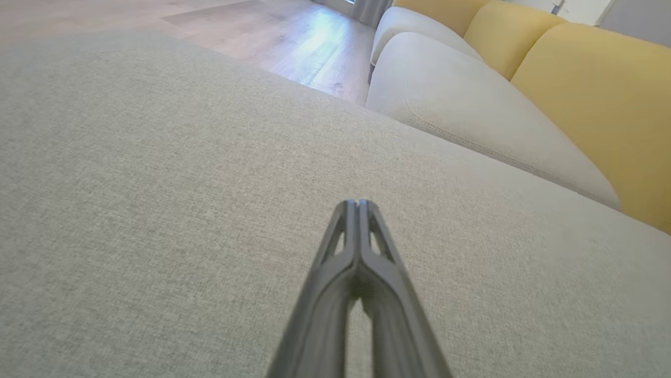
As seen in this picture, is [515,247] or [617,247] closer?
[515,247]

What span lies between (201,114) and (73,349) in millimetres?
199

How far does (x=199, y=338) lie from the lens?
0.160 meters

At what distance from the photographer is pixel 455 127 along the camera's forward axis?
2.105 feet

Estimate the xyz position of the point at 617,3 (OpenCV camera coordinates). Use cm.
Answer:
(130.1, -86.1, 143.8)

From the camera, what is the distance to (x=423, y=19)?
2.080 m

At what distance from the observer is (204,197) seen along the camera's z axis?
220 mm

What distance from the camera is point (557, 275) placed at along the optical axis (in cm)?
27.4

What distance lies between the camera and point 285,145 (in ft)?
0.965

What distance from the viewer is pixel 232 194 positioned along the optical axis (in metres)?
0.229

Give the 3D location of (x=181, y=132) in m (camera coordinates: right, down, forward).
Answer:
(-0.117, -0.043, 0.264)

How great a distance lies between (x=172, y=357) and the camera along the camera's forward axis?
0.152m

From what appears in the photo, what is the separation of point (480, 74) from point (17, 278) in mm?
1223

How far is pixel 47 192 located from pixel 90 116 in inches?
3.21

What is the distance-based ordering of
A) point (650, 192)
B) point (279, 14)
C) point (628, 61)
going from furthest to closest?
1. point (279, 14)
2. point (628, 61)
3. point (650, 192)

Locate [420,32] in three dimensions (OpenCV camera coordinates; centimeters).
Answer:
(40.3, -74.7, 158.6)

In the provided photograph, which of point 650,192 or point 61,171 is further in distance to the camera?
point 650,192

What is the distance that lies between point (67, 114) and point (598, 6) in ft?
7.112

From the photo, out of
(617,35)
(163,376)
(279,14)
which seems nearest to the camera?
(163,376)

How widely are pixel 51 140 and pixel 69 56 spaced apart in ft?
0.483

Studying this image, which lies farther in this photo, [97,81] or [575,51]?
[575,51]

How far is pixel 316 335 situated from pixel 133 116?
0.263 meters

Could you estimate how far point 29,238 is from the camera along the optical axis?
169 mm
